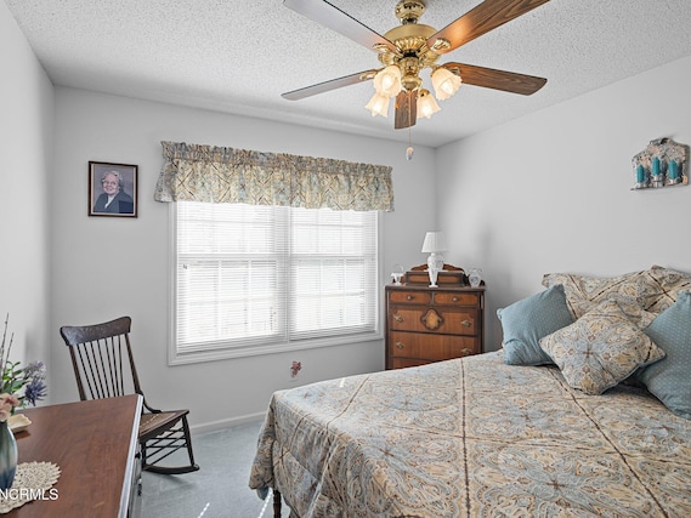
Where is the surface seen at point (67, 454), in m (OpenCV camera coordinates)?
(-0.82, 0.58, 1.16)

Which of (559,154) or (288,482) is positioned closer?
(288,482)

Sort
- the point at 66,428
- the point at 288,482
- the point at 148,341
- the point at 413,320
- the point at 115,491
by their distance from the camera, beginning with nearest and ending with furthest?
1. the point at 115,491
2. the point at 66,428
3. the point at 288,482
4. the point at 148,341
5. the point at 413,320

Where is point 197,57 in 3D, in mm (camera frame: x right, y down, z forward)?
(-894, -1215, 2385)

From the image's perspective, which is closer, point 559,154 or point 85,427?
point 85,427

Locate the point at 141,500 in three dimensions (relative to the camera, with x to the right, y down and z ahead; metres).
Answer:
(-1.18, 1.40, 2.28)

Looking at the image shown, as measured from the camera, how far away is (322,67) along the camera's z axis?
254 cm

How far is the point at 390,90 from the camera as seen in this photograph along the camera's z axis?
1658 millimetres

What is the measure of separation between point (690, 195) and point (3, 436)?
3.48 metres

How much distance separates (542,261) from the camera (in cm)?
344

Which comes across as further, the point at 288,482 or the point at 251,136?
the point at 251,136

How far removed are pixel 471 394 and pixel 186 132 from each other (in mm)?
2803

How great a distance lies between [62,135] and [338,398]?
8.58 ft

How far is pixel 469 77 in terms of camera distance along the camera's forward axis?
186 centimetres

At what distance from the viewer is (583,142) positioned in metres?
3.11

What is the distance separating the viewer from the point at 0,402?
97cm

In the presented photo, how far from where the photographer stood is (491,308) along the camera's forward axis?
392cm

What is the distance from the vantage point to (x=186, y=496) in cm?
232

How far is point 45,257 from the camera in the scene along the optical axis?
260cm

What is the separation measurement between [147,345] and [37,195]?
128 cm

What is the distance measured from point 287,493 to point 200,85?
2.59m

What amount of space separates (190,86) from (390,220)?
226 cm

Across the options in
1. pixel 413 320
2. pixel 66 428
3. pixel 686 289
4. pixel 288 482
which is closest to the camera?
pixel 66 428
